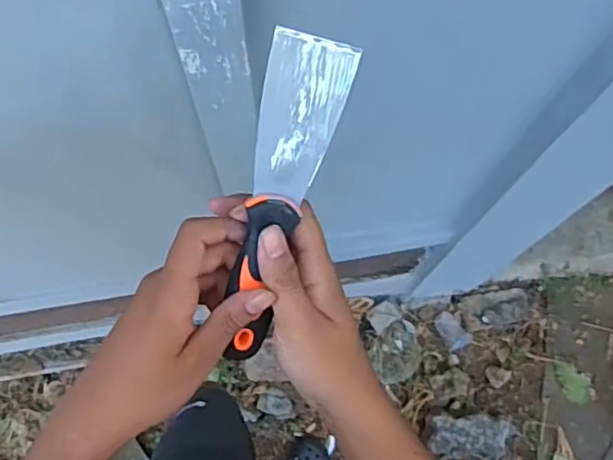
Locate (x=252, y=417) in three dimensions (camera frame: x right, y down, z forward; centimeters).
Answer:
(-13.4, 46.3, 150.3)

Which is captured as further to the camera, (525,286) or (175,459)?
(525,286)

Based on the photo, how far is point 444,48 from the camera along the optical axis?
2.203ft

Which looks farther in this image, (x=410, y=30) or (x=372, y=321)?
(x=372, y=321)

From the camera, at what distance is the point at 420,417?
1554 millimetres

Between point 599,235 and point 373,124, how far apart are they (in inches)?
42.48

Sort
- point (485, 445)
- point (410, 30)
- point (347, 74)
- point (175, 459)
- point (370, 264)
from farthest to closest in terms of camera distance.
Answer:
point (485, 445) > point (370, 264) > point (175, 459) > point (410, 30) > point (347, 74)

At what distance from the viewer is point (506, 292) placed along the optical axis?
1.602 metres

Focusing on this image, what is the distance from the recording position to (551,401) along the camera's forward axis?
1.587 m

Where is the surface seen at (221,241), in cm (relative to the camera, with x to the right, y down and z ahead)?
(-5.3, 0.7, 38.2)

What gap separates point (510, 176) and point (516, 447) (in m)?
1.034

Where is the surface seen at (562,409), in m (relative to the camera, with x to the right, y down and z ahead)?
(0.670, 0.470, 1.587)

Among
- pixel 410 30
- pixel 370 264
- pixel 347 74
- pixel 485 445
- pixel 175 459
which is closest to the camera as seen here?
pixel 347 74

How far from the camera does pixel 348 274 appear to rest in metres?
1.311

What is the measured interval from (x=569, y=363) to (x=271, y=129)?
1502 millimetres

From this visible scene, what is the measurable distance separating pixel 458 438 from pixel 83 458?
1.304m

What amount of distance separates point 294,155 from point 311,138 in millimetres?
14

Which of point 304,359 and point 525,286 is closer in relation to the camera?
point 304,359

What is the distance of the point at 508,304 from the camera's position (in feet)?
5.232

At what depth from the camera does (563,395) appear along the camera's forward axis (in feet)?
5.218

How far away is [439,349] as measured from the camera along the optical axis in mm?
1572

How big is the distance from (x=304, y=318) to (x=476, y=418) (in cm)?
128.9

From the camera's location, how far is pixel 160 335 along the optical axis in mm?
354
